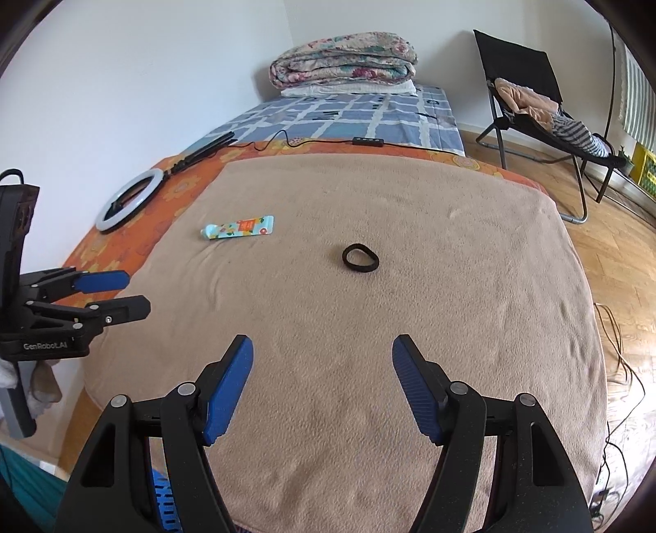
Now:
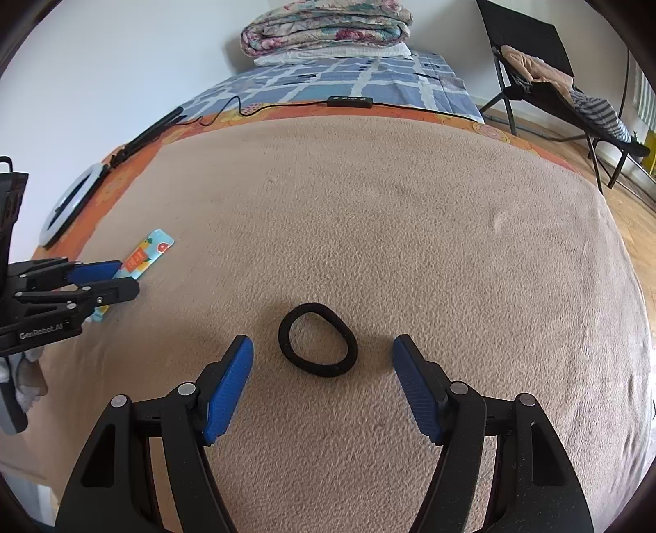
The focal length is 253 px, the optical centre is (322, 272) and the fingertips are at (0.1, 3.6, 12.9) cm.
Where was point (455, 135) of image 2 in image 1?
[436, 167]
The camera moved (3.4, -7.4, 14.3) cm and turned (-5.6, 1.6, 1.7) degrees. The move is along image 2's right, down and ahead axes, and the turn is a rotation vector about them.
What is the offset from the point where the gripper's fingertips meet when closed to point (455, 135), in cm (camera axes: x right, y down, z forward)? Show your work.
Match in image 1: (436, 167)
Lens distortion: too large to triangulate
Depth by eye ≈ 21.0 cm
Right of the camera ≈ 13.9 cm
Down from the camera ≈ -14.3 cm
From the fingertips = (right, down, depth) - fingertips = (13.9, -14.3, 21.0) - (0.1, 3.6, 12.9) = (13.8, -17.9, 8.1) cm
Between the fingers? no
